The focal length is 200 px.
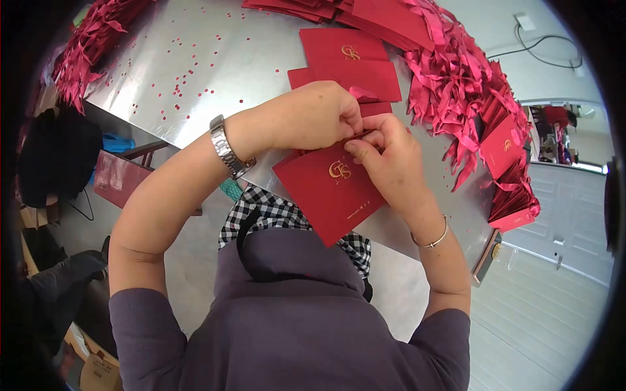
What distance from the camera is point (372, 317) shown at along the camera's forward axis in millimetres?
206

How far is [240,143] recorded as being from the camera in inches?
5.62

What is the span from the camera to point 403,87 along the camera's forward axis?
0.283 m

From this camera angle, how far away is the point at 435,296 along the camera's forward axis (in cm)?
26.5

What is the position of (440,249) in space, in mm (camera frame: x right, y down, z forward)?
(164, 58, 224)

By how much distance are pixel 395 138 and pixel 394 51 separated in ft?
0.751

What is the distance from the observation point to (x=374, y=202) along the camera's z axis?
0.954 ft

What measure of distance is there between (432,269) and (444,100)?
280 mm

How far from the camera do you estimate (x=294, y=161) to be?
229 mm

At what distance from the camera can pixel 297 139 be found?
0.158 m

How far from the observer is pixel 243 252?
322 mm

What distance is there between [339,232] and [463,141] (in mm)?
317

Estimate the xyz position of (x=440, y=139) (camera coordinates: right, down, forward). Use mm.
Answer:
(237, -126, 312)

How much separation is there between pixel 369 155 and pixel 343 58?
0.167m

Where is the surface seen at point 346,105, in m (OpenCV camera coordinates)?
(0.029, -0.093, 0.169)

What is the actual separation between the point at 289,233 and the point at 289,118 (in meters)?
0.252

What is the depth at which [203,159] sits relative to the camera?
0.135 metres

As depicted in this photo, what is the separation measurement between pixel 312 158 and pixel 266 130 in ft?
0.322
